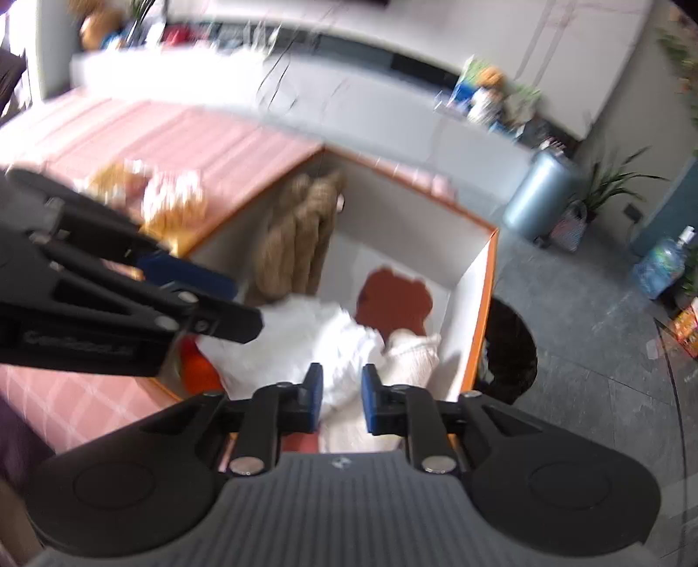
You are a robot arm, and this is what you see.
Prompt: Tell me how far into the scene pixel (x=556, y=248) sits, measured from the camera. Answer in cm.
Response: 133.6cm.

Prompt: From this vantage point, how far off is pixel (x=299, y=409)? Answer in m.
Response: 0.092m, roughly.

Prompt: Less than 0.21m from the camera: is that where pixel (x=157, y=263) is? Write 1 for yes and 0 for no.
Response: 1

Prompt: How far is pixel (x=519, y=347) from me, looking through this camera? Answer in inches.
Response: I'd estimate 24.7in.

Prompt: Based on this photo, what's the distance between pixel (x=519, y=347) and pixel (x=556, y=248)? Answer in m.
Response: They're about 1.019m apart.

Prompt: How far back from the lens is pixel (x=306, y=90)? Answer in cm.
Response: The camera is 131.3cm from pixel (x=306, y=90).

